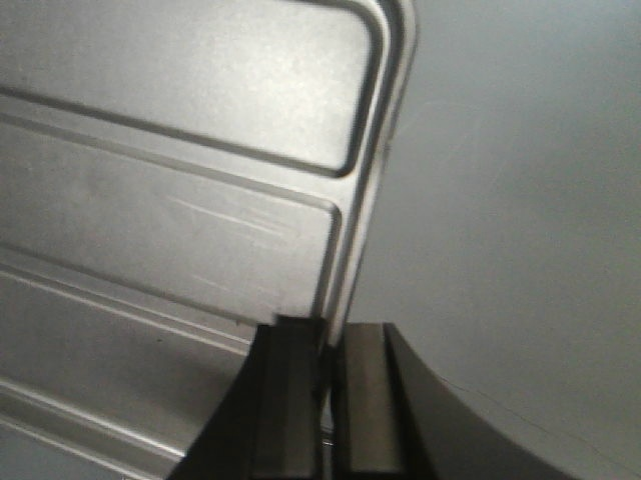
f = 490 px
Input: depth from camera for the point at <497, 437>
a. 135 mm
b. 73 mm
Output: b. 73 mm
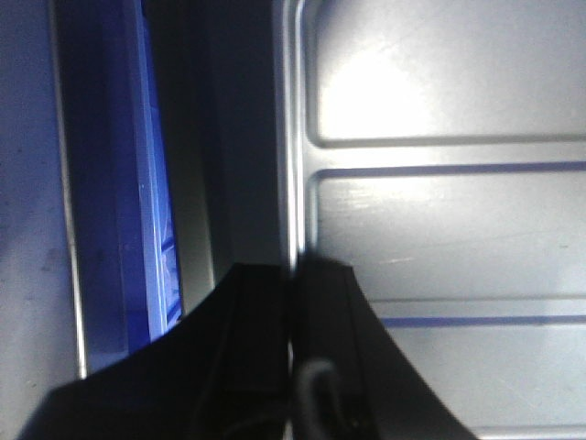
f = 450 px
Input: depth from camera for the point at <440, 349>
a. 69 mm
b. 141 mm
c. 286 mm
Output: b. 141 mm
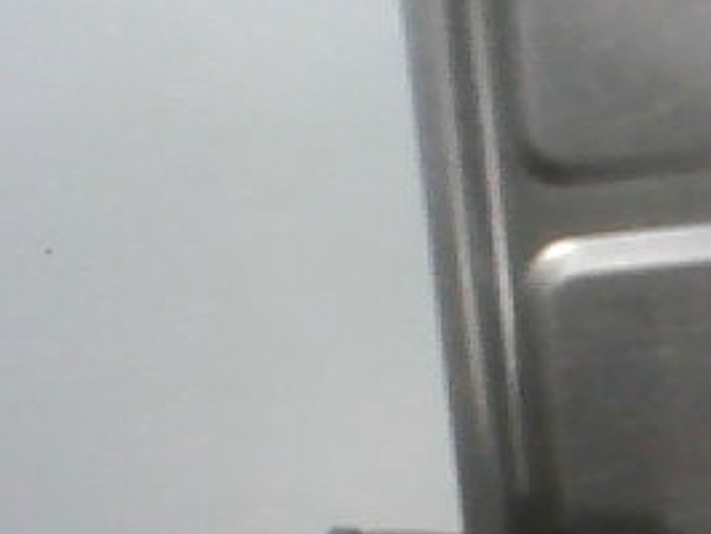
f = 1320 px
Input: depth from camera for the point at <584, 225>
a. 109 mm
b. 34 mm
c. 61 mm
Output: a. 109 mm
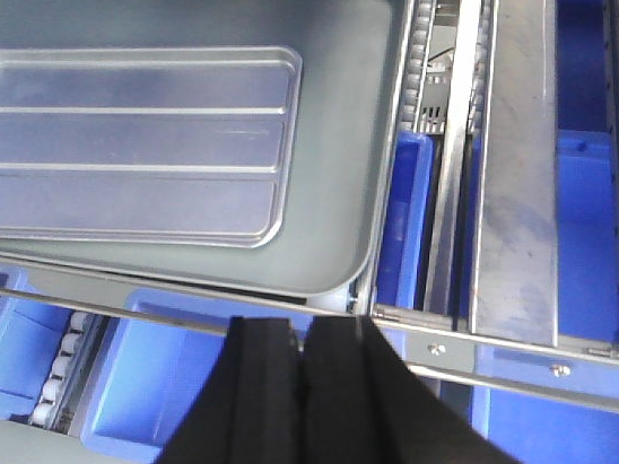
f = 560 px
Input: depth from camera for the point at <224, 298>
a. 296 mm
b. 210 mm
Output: a. 296 mm
